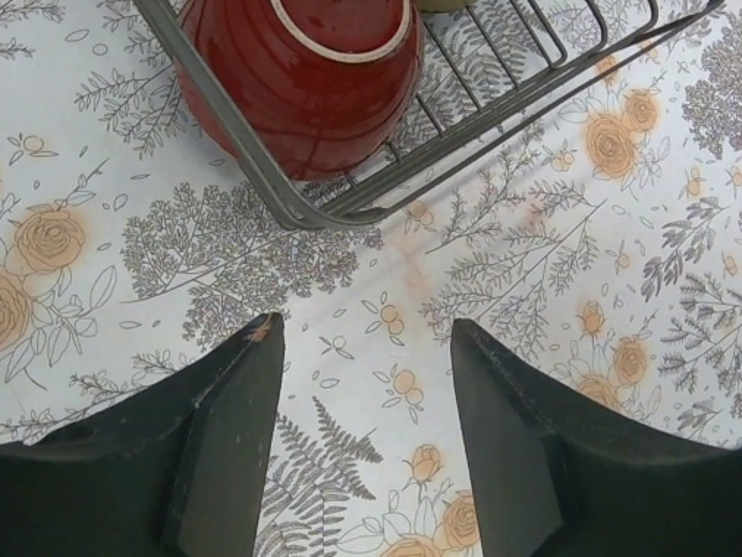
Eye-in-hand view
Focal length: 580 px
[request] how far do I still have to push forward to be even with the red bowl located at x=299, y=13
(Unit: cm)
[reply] 13 centimeters
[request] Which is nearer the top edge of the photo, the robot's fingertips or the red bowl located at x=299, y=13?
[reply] the red bowl located at x=299, y=13
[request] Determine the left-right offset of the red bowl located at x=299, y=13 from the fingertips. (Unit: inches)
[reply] left 1 inch
